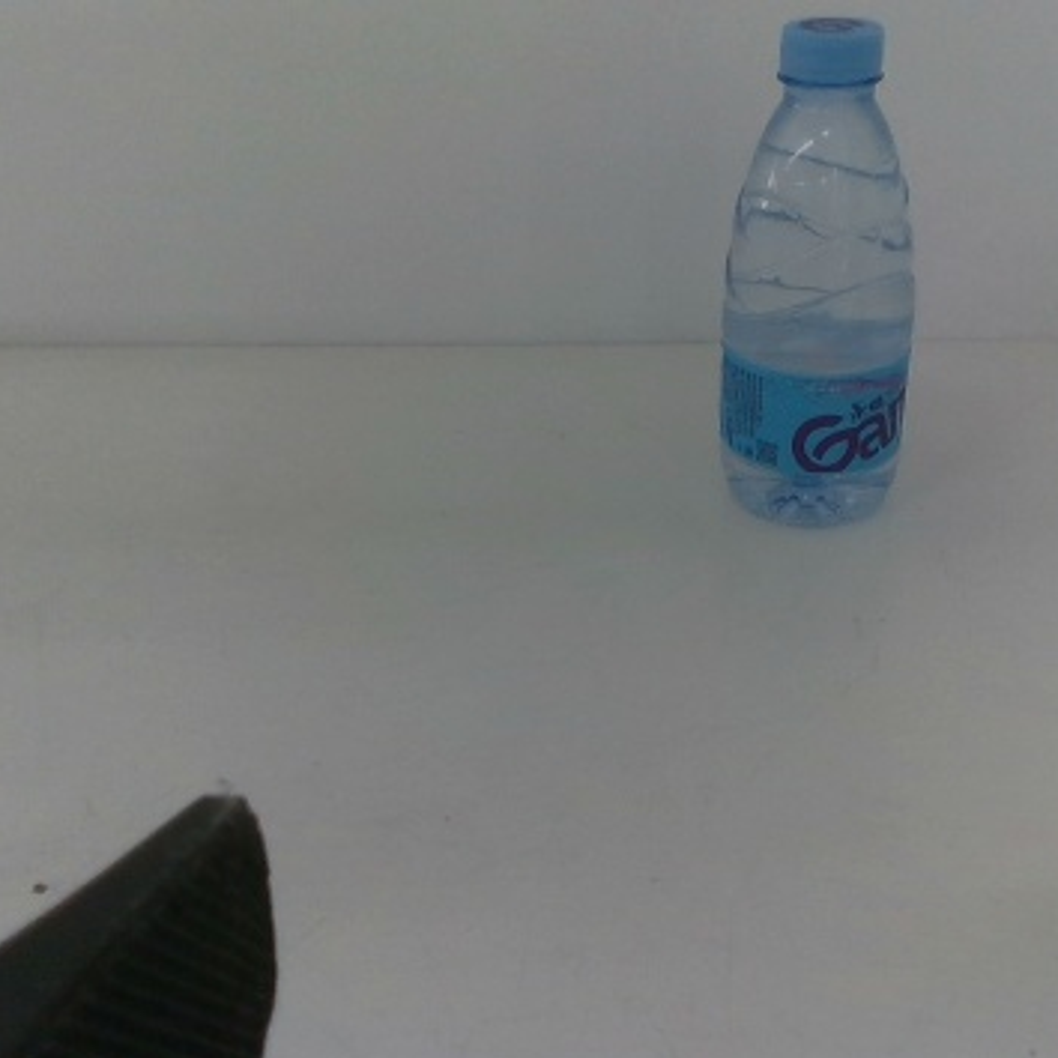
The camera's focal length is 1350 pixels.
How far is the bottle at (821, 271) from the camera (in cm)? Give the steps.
Real size ≈ 6.1 cm
Edge pixels: (729, 268), (914, 275)
Size in pixels = √((914 - 729)² + (275 - 268)²) = 185 px
Depth = focal length · real size / size in pixels = 1350 · 6.1 / 185 = 44.5 cm
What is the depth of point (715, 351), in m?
0.619
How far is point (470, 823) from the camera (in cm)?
35.4
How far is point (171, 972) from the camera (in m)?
0.096
